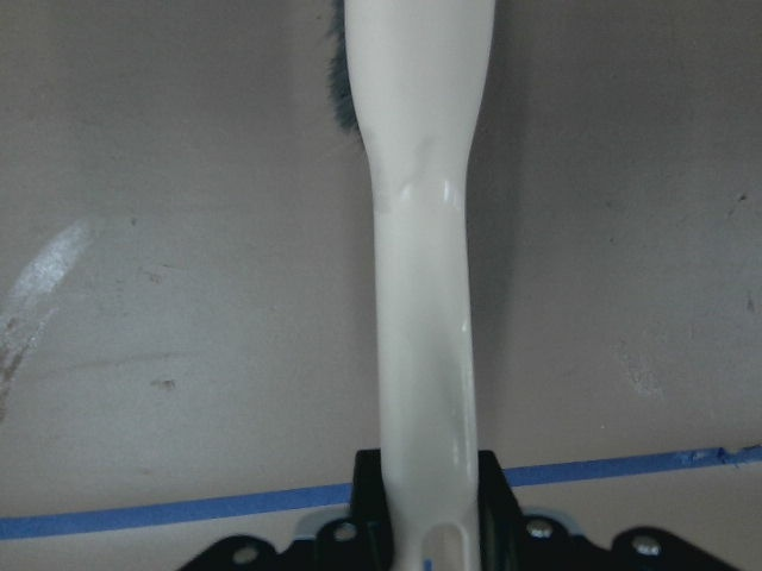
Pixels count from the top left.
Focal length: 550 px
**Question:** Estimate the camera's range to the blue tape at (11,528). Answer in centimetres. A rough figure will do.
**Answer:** 23 cm

